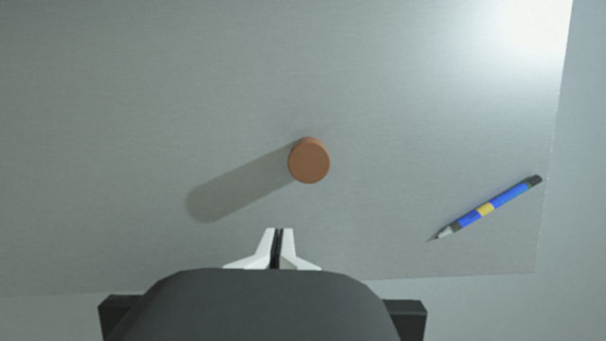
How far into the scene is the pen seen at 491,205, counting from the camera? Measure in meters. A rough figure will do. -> 0.29 m
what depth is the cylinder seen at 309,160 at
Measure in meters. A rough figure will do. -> 0.24 m
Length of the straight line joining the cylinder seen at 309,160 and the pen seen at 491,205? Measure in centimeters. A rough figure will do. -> 21 cm
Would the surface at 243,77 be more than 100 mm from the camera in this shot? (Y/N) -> Y
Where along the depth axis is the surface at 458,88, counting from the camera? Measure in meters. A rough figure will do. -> 0.27 m
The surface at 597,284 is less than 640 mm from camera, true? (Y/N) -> N
